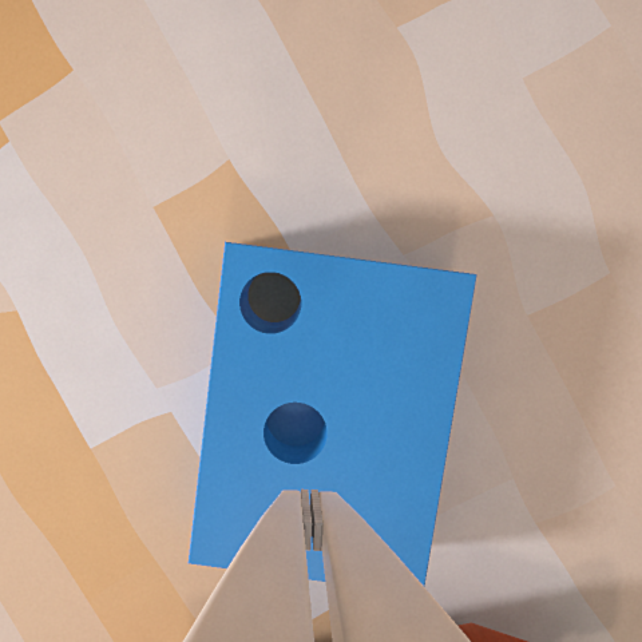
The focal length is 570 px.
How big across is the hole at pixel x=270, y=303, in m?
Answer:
0.023 metres
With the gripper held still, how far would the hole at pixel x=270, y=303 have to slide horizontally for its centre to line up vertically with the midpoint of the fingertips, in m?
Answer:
0.047 metres
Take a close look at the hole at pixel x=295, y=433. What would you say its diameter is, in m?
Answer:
0.024 metres
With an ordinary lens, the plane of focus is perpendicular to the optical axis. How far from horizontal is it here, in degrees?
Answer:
7 deg
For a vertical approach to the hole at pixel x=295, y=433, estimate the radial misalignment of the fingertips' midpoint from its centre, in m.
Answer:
0.005 metres
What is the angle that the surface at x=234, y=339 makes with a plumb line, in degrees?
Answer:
90 deg
